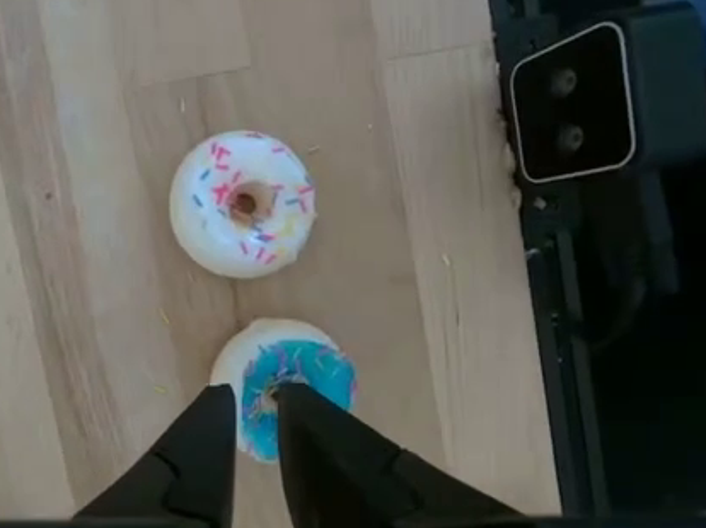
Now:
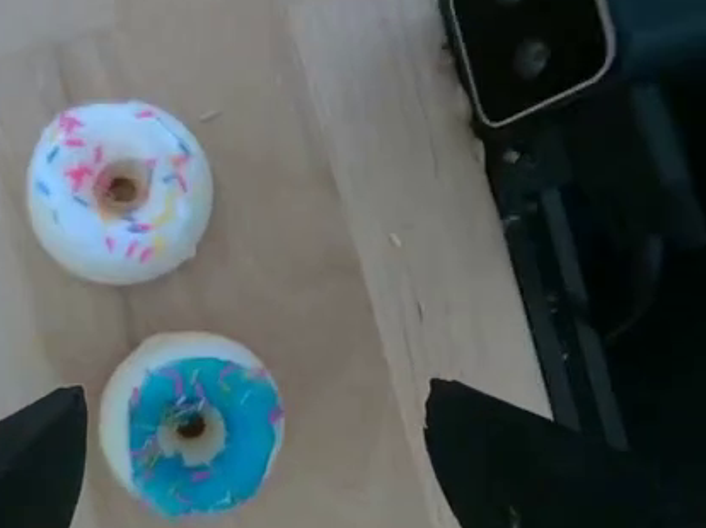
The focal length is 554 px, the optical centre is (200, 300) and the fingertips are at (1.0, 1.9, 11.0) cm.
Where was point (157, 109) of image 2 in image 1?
[284, 145]
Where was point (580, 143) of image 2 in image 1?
[592, 200]
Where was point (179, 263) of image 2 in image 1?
[284, 265]
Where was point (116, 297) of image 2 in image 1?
[227, 286]
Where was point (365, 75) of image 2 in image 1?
[436, 127]
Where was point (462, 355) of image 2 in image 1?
[485, 353]
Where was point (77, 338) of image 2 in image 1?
[195, 316]
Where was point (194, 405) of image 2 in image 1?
[289, 376]
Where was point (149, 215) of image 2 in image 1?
[272, 228]
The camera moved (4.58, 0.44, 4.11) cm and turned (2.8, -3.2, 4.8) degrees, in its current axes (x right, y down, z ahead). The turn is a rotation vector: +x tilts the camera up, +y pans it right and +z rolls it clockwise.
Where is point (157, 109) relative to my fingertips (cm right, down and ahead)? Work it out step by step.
Same point in image 1: (284, 145)
Lens distortion: small
Corrected for the turn = (284, 145) rotated by (-2.8, 3.2, -4.8) degrees = (302, 165)
Shift in x = 302 - 157 = 145 px
Pixels from centre = 302 - 200 = 102 px
Depth = (focal length · move right - pixels from centre · move ahead) / shift = (554 · 4.58 - 102 · 4.11) / 145 = (2537.32 - 419.22) / 145 = 2118.1 / 145 = 14.6 cm
Right of the camera = (x - centre x) · depth / focal length = (157 - 200) · 14.6 / 554 = -1.1 cm
Down from the camera = (y - centre y) · depth / focal length = (109 - 300) · 14.6 / 554 = -5.0 cm
Offset = (right, down, depth) - fingertips = (-1.1, -5.0, 14.6) - (1.0, 1.9, 11.0) = (-2.1, -6.9, 3.6) cm
Between the fingers? no
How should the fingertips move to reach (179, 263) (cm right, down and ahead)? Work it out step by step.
Same point in image 1: (284, 265)
Lens distortion: small
Corrected for the turn = (284, 265) rotated by (-2.8, 3.2, -4.8) degrees = (314, 284)
Shift in x = 314 - 179 = 135 px
Pixels from centre = 314 - 200 = 114 px
Depth = (focal length · move right - pixels from centre · move ahead) / shift = (554 · 4.58 - 114 · 4.11) / 135 = (2537.32 - 468.54) / 135 = 2068.78 / 135 = 15.3 cm
Right of the camera = (x - centre x) · depth / focal length = (179 - 200) · 15.3 / 554 = -0.6 cm
Down from the camera = (y - centre y) · depth / focal length = (263 - 300) · 15.3 / 554 = -1.0 cm
Offset = (right, down, depth) - fingertips = (-0.6, -1.0, 15.3) - (1.0, 1.9, 11.0) = (-1.6, -2.9, 4.3) cm
Between the fingers? no
